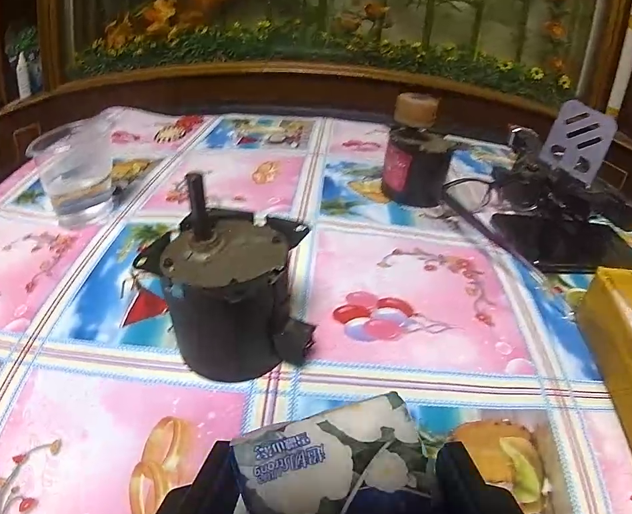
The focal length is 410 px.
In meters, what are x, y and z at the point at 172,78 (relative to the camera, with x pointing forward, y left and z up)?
(1.124, 0.435, 0.564)

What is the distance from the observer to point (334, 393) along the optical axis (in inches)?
7.16

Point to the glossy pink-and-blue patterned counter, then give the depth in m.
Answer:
[75,427], 0.156 m

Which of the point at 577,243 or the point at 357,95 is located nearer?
the point at 577,243

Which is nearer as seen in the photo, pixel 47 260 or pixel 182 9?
pixel 47 260

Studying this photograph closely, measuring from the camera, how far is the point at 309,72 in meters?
1.107

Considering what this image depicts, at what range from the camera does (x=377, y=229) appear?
1.017ft

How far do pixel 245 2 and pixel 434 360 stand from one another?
1.255 metres

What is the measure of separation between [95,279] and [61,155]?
11.3 centimetres

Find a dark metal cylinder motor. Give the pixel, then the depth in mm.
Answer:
[225, 307], 159 mm

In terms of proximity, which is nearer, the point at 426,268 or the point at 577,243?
the point at 426,268

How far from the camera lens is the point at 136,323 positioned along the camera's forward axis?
0.703ft

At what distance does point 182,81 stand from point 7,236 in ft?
3.281

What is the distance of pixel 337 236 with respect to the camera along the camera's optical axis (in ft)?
0.968

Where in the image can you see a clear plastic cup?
(75,173)

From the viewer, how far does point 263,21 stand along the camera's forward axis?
1.126 m

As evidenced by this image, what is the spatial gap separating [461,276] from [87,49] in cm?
145.4

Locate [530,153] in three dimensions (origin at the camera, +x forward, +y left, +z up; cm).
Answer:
(44.8, -25.8, 14.0)

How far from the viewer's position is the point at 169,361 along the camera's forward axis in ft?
0.632

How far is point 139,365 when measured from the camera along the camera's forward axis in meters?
0.190

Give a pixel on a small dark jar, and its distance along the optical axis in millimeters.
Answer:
(412, 160), 325 millimeters
